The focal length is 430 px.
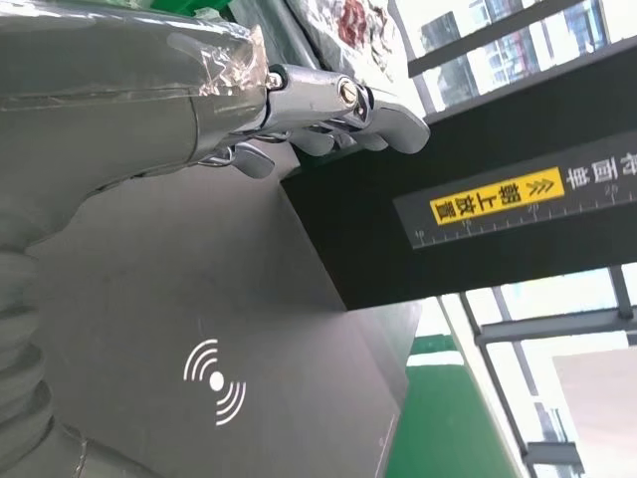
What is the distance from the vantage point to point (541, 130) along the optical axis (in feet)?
0.966

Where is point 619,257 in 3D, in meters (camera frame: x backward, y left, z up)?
(-0.314, -0.224, -0.014)

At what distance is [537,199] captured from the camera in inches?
12.48

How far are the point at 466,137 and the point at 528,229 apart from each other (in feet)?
0.286

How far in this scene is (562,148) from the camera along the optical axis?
29.5cm

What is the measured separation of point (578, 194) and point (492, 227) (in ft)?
0.212

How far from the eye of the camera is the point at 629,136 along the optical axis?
0.905ft

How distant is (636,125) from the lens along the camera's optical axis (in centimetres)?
27.2

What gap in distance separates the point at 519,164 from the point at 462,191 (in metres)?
0.045

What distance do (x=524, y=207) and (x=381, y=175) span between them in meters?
0.113

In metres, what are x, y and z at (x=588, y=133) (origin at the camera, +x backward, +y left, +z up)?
(-0.284, -0.181, 0.070)

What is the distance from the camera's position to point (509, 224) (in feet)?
1.099

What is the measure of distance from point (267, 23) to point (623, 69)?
330mm

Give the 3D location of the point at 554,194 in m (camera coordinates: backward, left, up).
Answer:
(-0.311, -0.173, 0.032)

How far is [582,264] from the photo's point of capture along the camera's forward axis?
0.327 meters

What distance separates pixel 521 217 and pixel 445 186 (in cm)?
6.2

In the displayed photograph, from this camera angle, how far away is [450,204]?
346 millimetres

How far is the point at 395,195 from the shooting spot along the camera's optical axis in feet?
1.185
